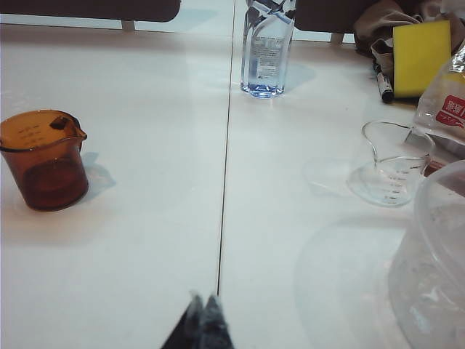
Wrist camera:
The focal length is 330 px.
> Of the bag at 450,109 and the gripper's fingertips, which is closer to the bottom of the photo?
The gripper's fingertips
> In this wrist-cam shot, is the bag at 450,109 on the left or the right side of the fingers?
Right
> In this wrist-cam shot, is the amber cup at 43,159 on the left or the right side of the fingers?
Left
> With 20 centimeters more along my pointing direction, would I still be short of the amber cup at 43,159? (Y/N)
N
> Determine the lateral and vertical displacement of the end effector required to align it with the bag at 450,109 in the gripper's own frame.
Right by 22.3 centimeters / down by 4.0 centimeters
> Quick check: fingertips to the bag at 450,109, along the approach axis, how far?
About 26.7 centimeters
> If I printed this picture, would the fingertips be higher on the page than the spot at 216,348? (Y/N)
Y
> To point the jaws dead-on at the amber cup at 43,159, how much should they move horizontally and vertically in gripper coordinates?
Left by 13.4 centimeters / down by 3.6 centimeters
